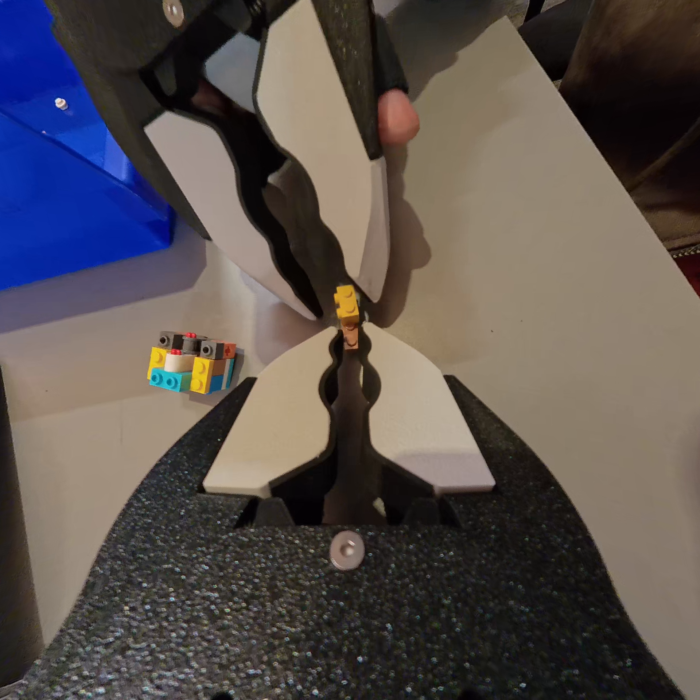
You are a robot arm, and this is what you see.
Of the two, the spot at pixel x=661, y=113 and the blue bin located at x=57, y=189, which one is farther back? The spot at pixel x=661, y=113 sits farther back.
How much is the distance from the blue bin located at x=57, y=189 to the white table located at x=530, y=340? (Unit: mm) Approximately 226 mm.
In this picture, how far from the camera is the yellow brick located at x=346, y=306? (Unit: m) Looks like 0.134 m.
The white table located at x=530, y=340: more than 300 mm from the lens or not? no
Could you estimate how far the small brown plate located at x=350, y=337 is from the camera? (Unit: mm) 143 mm from the camera.
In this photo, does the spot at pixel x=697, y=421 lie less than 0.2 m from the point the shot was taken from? yes
